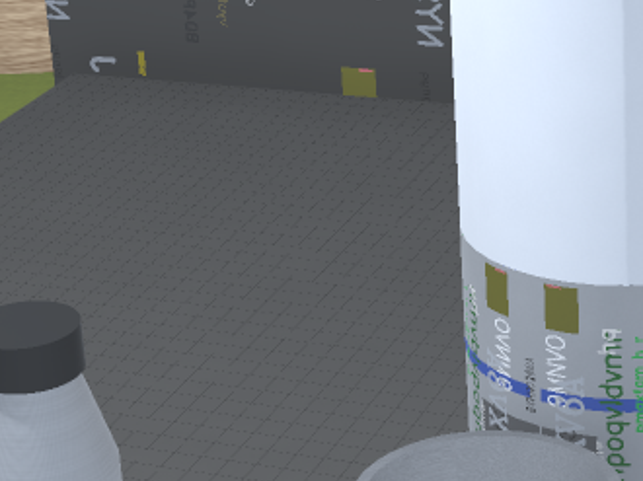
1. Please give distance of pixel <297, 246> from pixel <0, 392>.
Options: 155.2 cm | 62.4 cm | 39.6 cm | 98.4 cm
39.6 cm
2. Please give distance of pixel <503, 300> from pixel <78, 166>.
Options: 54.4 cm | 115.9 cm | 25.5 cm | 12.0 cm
54.4 cm
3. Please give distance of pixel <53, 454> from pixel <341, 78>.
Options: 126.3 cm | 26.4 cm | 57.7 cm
57.7 cm
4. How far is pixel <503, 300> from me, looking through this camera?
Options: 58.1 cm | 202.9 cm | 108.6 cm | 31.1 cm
58.1 cm
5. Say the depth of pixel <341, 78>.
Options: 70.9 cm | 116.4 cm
116.4 cm
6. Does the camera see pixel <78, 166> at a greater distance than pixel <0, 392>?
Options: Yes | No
Yes
